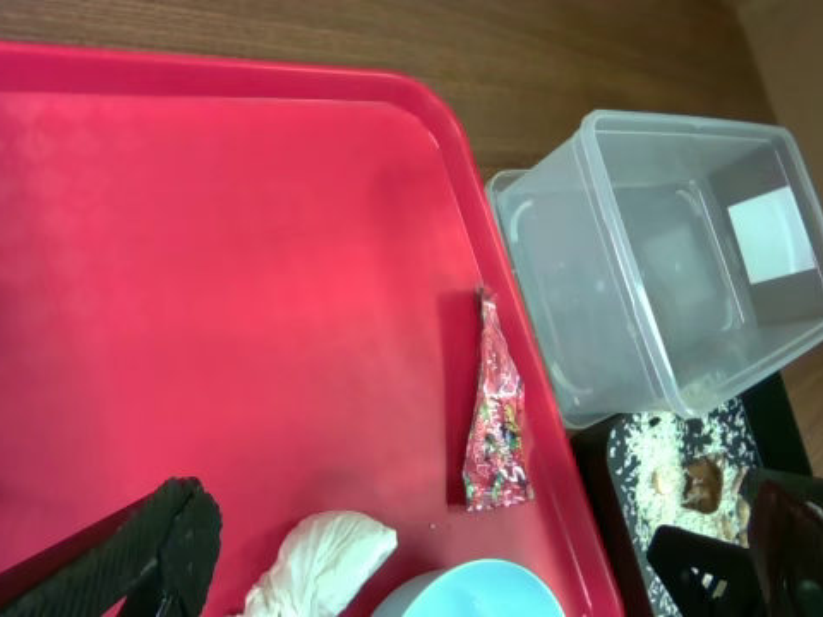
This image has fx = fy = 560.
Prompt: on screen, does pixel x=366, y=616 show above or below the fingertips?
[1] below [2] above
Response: [1]

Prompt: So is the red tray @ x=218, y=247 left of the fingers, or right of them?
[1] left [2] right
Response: [1]

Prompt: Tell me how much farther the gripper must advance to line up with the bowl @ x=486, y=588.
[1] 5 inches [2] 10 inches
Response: [1]

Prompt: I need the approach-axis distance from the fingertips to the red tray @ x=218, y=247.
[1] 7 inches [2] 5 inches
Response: [1]

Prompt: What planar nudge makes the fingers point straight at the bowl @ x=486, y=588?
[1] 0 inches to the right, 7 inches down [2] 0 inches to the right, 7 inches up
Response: [1]

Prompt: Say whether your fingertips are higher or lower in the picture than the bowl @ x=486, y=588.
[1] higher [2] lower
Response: [1]

